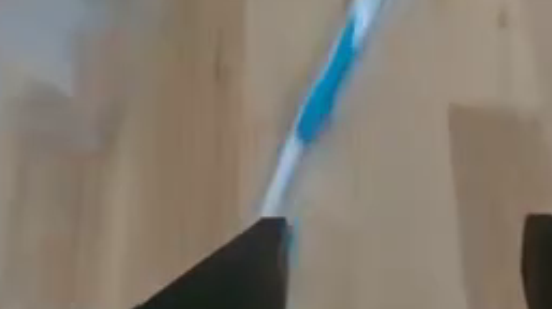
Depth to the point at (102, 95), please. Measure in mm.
Somewhere near 270 mm.
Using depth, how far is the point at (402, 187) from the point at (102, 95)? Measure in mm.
Looks like 121 mm.
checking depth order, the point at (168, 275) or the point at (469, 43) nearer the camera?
the point at (168, 275)
